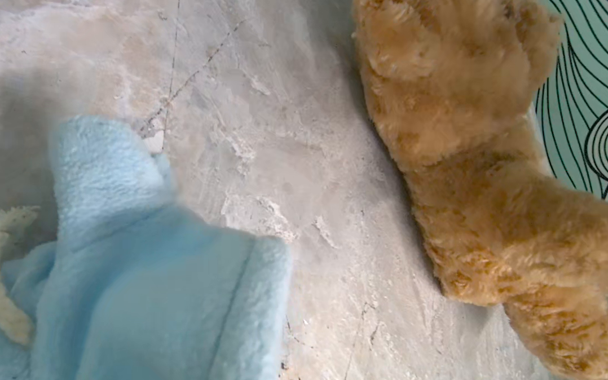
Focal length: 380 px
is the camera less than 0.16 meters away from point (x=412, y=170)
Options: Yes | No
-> No
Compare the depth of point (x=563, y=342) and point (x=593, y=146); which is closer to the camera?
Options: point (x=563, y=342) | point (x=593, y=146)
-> point (x=563, y=342)
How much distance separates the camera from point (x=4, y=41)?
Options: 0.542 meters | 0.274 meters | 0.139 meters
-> 0.139 meters
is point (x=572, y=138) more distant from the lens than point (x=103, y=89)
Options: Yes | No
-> Yes
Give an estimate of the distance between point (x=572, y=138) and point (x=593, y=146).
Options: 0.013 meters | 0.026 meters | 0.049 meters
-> 0.026 meters
